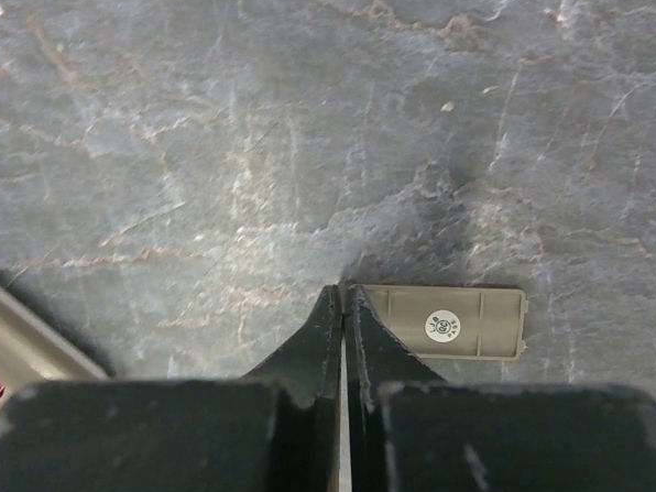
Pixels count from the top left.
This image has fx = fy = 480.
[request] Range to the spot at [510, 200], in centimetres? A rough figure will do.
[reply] 14 cm
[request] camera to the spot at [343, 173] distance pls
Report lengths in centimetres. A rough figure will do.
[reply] 15 cm
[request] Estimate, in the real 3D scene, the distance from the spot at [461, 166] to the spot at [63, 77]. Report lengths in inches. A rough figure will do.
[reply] 5 in
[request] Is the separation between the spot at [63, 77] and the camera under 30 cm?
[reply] yes
